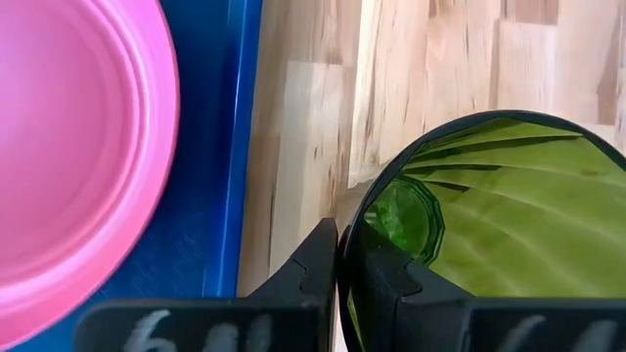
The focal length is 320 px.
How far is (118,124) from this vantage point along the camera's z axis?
0.587 ft

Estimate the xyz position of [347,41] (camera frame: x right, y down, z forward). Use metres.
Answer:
(0.021, -0.088, 0.202)

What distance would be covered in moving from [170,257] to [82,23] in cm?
14.4

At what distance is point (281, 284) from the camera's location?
2.45 inches

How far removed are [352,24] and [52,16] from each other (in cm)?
17.6

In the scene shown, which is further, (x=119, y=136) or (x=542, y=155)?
(x=119, y=136)

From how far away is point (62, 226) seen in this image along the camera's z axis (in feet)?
0.568

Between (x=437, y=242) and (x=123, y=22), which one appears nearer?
(x=437, y=242)

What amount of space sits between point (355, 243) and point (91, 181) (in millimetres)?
165

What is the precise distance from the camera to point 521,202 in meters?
0.125

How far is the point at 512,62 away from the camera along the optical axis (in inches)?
8.20

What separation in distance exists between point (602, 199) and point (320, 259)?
0.352ft

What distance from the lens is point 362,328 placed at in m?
0.083

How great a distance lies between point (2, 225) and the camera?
0.173m

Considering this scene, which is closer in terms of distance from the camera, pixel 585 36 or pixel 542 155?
pixel 542 155

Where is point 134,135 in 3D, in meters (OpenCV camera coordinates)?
(-0.102, -0.025, 0.177)

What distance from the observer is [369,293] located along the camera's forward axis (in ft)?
0.249
